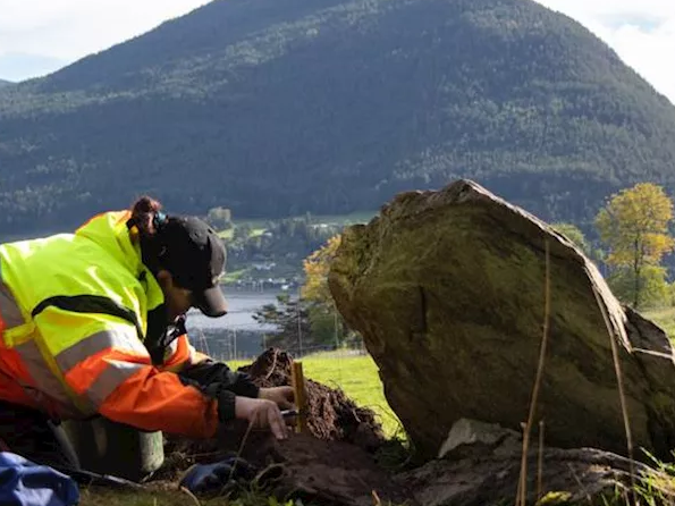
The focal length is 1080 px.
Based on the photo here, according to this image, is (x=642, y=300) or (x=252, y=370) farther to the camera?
(x=642, y=300)

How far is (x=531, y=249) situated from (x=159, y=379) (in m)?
1.98

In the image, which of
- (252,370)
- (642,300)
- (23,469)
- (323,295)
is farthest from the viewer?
(642,300)

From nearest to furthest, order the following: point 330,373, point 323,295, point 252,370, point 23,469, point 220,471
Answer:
1. point 23,469
2. point 220,471
3. point 252,370
4. point 330,373
5. point 323,295

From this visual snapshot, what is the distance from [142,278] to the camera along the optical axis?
17.7 ft

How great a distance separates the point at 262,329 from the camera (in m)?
51.9

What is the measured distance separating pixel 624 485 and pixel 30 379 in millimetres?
2703

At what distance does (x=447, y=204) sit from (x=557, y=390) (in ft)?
3.61

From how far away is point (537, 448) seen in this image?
5.24 m

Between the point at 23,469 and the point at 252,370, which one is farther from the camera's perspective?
the point at 252,370

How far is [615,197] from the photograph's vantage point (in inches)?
2767

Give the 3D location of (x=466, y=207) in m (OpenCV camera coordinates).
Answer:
(0.66, -0.24, 5.65)

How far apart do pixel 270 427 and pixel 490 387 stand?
117cm

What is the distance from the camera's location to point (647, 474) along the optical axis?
4747 mm

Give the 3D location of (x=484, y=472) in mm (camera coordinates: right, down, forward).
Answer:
(669, 1002, 4996)

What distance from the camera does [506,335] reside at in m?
5.62

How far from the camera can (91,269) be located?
16.2ft

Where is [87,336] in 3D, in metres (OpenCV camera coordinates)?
(-1.11, 0.37, 4.73)

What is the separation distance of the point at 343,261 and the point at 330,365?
899 inches

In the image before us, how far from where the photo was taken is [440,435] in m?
6.03

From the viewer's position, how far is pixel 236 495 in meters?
4.94

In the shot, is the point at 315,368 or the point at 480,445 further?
the point at 315,368

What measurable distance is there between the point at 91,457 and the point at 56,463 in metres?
0.49
